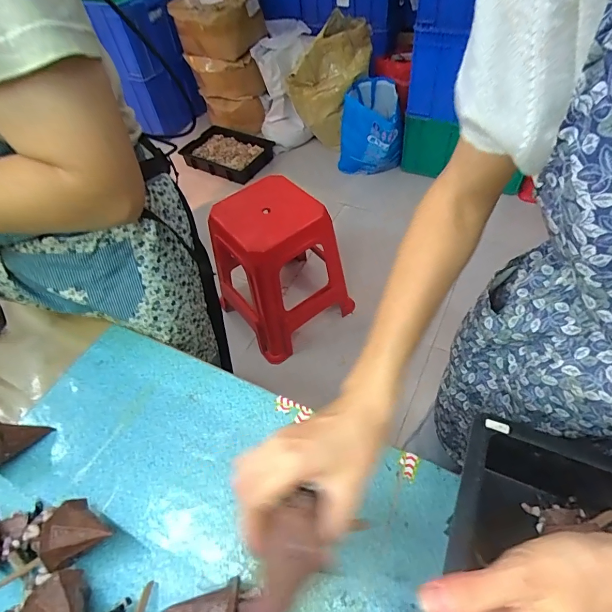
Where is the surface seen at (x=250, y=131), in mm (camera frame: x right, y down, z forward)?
(-288, -904, 2047)

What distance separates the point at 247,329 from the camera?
1397 millimetres

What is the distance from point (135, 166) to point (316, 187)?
4.701 feet

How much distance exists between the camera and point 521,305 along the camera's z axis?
420 mm

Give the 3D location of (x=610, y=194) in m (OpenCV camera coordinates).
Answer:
(0.169, -0.062, 0.219)

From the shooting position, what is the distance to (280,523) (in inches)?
10.79

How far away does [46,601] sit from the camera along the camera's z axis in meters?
0.359

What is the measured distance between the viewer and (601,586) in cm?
20.0

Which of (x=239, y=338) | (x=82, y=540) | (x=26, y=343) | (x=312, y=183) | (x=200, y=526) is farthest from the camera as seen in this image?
(x=312, y=183)

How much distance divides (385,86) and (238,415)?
162.5 centimetres

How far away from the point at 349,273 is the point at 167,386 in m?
1.233

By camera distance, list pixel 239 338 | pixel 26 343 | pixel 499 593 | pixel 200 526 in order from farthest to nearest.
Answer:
pixel 239 338 > pixel 26 343 > pixel 200 526 > pixel 499 593

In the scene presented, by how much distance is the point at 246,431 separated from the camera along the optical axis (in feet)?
1.654

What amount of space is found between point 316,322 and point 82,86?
3.668ft

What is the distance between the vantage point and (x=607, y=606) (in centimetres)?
19.7

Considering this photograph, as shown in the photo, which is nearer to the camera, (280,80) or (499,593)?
(499,593)

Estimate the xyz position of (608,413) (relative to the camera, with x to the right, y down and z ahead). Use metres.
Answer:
(0.272, 0.097, 0.356)

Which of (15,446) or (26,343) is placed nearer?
(15,446)

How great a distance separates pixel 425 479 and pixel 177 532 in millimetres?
284

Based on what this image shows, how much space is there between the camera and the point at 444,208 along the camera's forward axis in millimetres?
354

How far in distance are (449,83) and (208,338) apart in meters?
1.281

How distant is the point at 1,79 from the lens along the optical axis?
0.946 feet

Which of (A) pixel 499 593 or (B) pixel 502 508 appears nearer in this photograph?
(A) pixel 499 593
